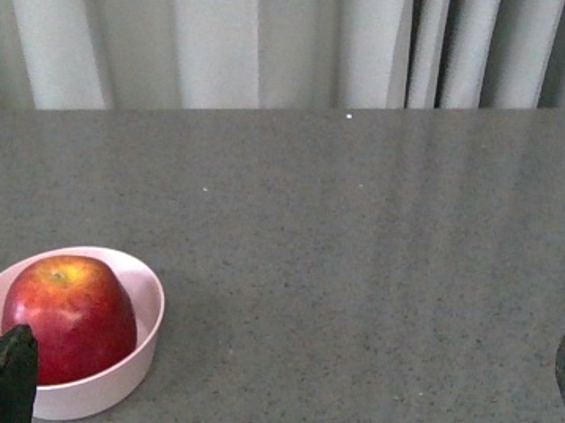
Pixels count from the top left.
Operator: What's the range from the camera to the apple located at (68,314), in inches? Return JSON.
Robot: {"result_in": 13}
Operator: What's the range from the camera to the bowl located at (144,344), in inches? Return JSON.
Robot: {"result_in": 14}
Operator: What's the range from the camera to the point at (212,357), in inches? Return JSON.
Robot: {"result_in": 16}
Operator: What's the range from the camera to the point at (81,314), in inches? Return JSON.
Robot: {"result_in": 14}
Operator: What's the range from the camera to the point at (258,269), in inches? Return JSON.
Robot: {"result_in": 19}
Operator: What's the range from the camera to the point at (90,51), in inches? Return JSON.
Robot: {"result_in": 27}
